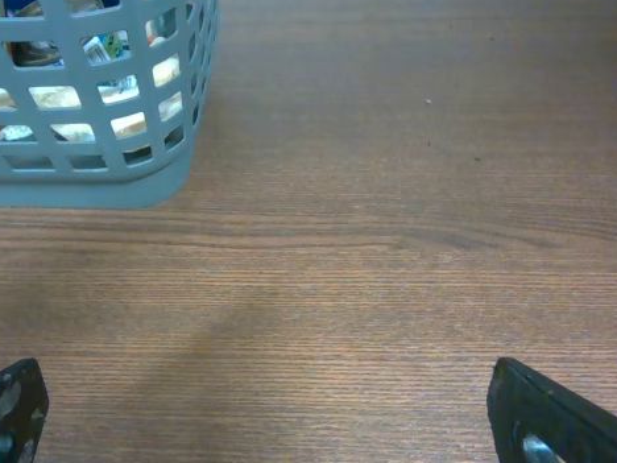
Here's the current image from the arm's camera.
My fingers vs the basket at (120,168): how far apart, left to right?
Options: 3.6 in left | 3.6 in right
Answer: 3.6 in left
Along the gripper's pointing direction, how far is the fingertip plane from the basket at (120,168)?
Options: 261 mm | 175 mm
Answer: 175 mm
